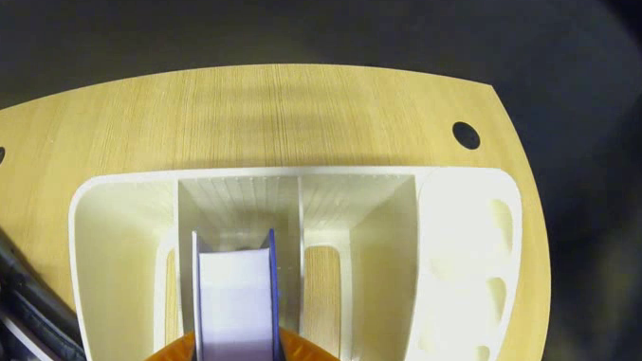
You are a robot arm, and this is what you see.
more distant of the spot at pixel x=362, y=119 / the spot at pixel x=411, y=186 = spot at pixel x=362, y=119
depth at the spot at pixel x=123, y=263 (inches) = 8.9
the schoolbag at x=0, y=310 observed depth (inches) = 7.8
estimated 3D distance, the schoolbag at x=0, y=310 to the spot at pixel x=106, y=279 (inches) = 10.4
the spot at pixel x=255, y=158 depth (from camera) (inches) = 14.7
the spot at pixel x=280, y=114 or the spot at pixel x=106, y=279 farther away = spot at pixel x=280, y=114
